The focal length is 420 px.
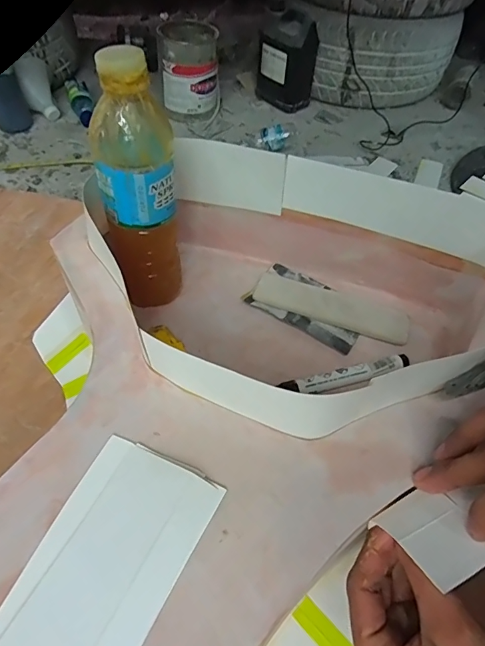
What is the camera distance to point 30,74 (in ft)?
3.80

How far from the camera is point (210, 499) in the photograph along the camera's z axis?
23.4 centimetres

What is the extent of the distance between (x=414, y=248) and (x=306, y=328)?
0.12 m

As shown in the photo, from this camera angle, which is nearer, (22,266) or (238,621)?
(238,621)

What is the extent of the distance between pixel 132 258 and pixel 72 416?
16.4 centimetres

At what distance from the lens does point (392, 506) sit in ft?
0.78

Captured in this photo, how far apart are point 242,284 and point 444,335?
0.21 meters

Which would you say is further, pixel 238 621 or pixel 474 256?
pixel 474 256

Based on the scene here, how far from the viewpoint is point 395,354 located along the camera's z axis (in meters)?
0.40

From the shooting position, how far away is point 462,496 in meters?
0.23

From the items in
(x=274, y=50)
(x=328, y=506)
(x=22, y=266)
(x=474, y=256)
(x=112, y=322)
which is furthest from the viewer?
(x=274, y=50)

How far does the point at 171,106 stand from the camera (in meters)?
1.22

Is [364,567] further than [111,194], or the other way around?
[111,194]

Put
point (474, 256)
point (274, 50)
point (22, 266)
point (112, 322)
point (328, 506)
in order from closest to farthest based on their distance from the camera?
point (328, 506)
point (112, 322)
point (474, 256)
point (22, 266)
point (274, 50)

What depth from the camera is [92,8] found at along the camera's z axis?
1.80m

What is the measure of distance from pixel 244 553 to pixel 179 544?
0.03m

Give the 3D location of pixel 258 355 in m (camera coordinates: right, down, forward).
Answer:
(0.015, 0.030, 0.390)

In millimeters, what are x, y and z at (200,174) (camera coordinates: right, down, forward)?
(-40, -142, 408)

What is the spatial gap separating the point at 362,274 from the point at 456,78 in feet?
4.39

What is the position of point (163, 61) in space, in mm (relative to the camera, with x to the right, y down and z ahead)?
(-208, -690, 1121)

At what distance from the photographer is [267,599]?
0.689 ft

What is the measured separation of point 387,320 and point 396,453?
17.7cm

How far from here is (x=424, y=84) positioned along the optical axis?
4.254ft
